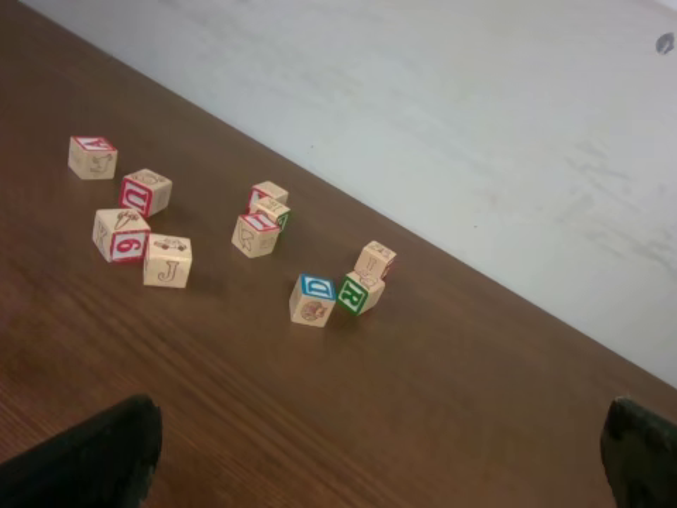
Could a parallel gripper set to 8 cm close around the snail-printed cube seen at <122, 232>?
yes

